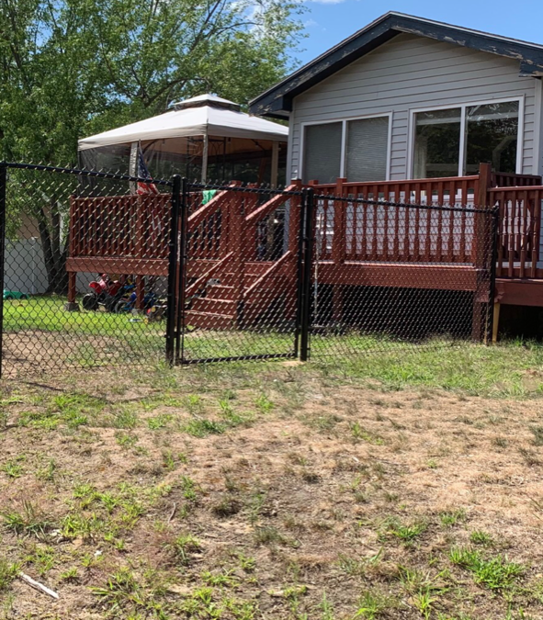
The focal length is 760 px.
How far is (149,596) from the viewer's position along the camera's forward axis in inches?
104

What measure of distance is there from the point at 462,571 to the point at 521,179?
24.8ft

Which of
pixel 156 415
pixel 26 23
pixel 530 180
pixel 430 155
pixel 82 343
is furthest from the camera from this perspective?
pixel 26 23

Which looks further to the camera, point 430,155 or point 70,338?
point 430,155

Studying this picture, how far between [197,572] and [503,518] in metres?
1.37

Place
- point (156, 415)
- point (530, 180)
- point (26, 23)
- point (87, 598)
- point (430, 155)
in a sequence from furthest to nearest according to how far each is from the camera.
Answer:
point (26, 23) → point (430, 155) → point (530, 180) → point (156, 415) → point (87, 598)

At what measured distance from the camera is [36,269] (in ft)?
66.2

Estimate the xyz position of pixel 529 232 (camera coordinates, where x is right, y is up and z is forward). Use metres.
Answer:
(3.02, 0.90, 8.85)

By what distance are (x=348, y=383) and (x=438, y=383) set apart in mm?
772

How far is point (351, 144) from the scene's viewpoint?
39.9 ft

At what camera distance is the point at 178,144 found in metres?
15.5

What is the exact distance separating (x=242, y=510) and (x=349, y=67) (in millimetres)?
10022

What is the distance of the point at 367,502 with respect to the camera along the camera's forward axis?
11.3 feet

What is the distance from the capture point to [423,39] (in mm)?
11281

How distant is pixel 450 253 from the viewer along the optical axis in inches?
359

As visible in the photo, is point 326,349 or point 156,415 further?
point 326,349

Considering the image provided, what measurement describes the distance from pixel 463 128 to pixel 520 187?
2.60 meters

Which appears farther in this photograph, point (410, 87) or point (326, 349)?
point (410, 87)

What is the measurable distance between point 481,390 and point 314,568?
11.4 feet

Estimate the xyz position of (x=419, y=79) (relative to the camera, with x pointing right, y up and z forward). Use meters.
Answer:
(2.22, 3.45, 11.33)

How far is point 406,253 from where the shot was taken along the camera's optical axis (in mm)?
9469

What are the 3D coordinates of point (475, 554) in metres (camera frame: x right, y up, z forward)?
(0.79, -0.95, 2.93)

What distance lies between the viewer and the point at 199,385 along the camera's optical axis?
5.79 meters
